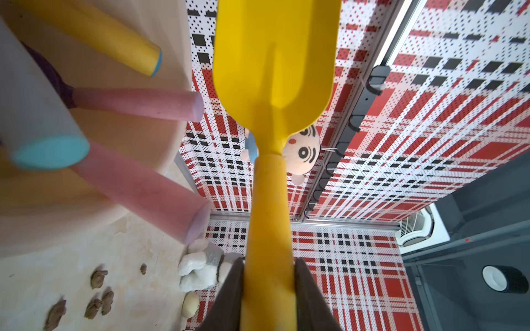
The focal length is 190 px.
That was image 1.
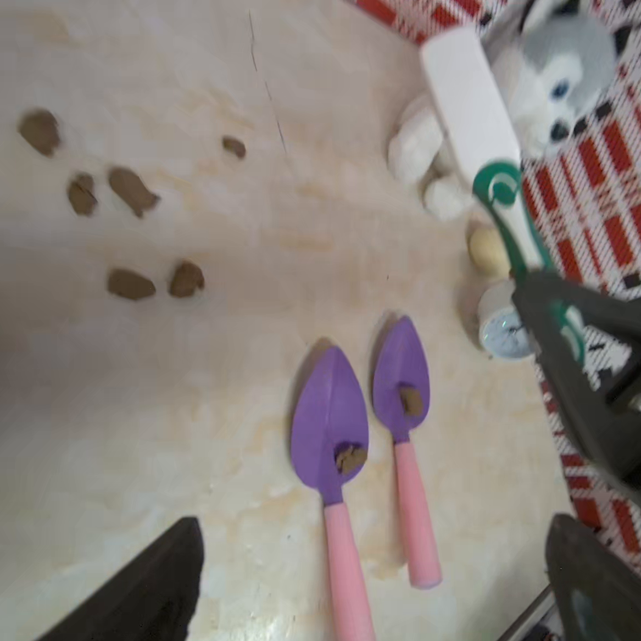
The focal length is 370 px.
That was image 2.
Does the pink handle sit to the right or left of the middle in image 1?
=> left
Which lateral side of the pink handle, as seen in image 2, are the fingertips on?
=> left
